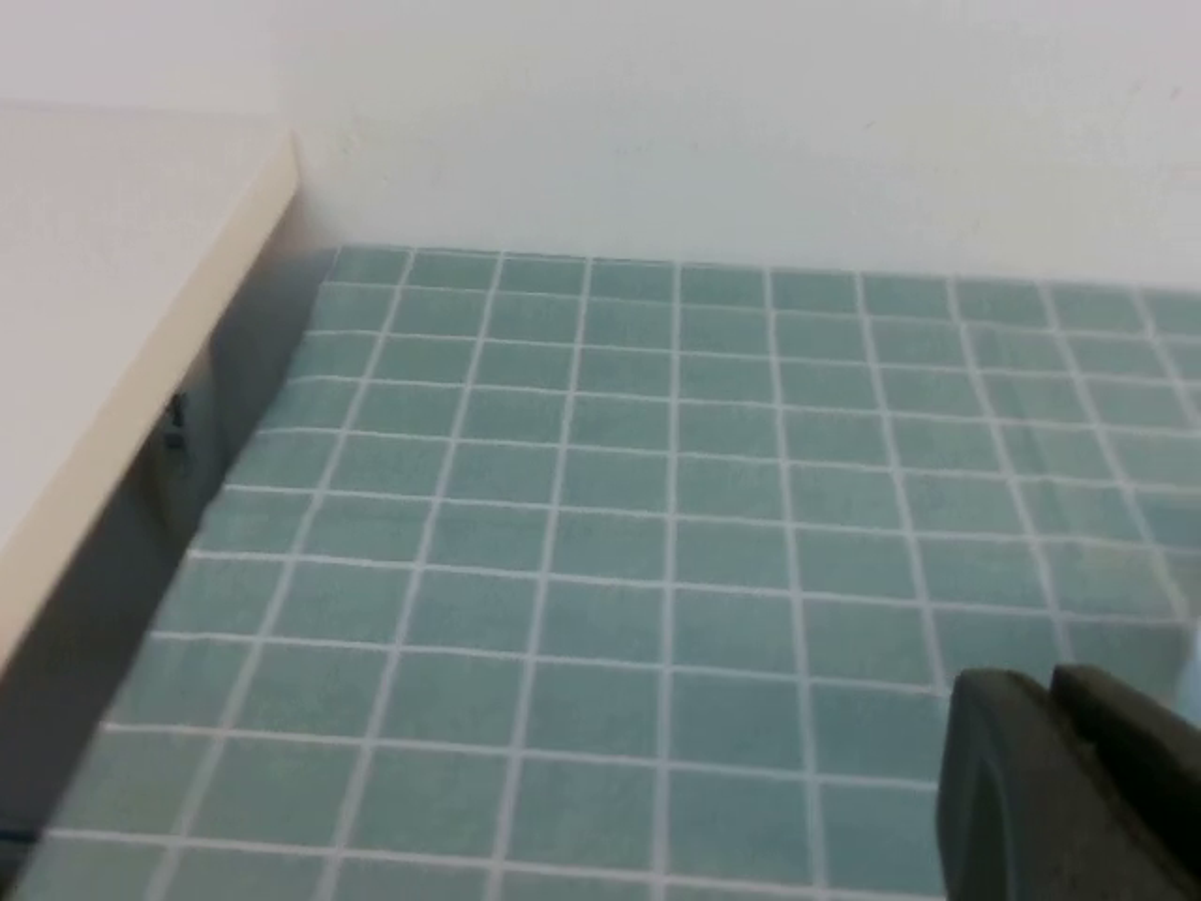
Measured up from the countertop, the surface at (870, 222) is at 27 mm.
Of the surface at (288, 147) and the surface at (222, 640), the surface at (222, 640) is lower.
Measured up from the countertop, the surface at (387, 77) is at 86 mm.
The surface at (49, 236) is 53 mm above the countertop.
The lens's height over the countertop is 299 mm.
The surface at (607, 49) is 108 mm above the countertop.
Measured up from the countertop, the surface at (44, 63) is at 81 mm.
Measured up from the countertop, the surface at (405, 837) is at 0 mm.
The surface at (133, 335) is 53 mm above the countertop.
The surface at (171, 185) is 53 mm above the countertop.
